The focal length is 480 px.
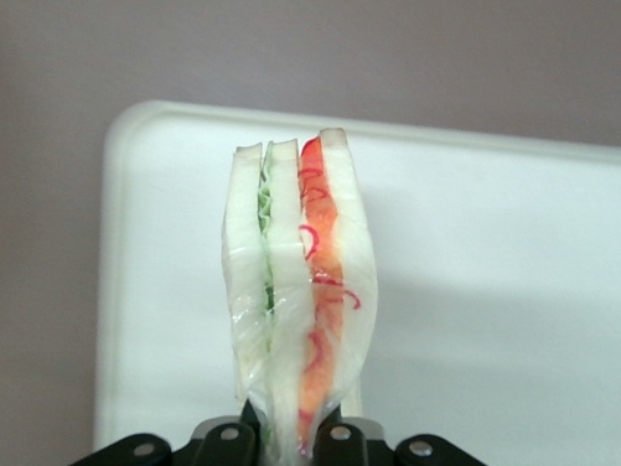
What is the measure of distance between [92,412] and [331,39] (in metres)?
0.293

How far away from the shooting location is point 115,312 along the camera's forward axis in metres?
0.320

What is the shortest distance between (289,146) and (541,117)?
0.209m

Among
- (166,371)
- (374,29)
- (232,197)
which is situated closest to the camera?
(232,197)

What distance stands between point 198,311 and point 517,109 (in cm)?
24.5

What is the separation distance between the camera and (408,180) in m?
0.307

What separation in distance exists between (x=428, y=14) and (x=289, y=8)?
87 mm

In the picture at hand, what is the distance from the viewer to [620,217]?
0.307 metres

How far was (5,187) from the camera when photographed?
1.043 feet

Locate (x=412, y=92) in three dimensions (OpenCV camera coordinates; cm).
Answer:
(6.5, -9.0, 30.5)

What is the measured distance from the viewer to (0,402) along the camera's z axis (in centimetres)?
33.1

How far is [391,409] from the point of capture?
32.0 cm

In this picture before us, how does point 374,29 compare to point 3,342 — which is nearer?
point 374,29

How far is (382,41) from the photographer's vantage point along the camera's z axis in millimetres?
303

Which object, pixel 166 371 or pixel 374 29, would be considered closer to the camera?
pixel 374 29

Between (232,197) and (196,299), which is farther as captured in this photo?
(196,299)

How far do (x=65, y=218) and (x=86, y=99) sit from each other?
77 mm

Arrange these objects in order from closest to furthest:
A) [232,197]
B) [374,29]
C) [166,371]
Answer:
[232,197] < [374,29] < [166,371]

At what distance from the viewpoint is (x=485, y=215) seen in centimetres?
30.8

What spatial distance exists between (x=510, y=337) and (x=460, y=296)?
0.148 feet

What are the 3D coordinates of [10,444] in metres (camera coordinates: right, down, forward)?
(-0.203, 0.144, 0.333)

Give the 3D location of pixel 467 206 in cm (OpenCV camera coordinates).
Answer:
(10.2, -1.7, 30.8)

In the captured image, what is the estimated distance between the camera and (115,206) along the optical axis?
1.033 feet
